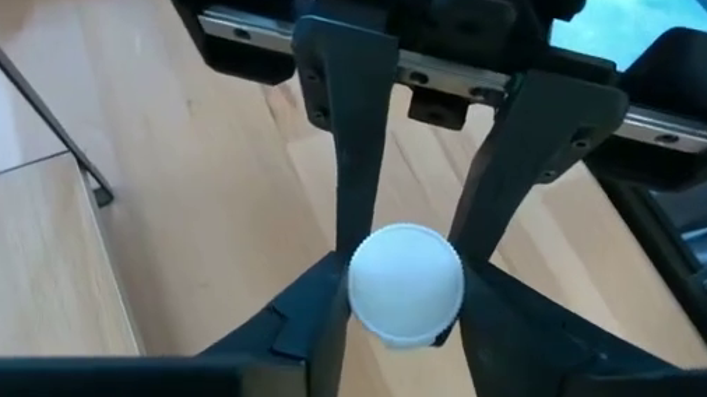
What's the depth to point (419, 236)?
Roughly 98 mm.

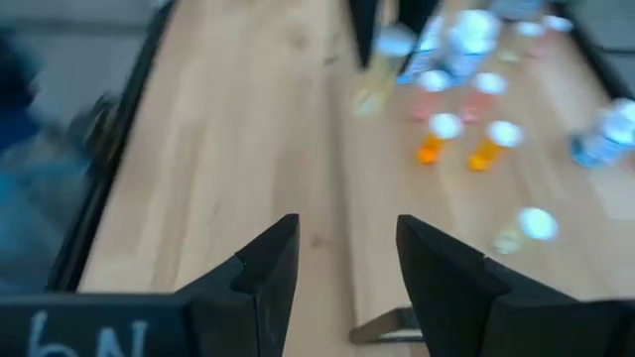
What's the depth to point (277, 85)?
Roughly 476 mm.

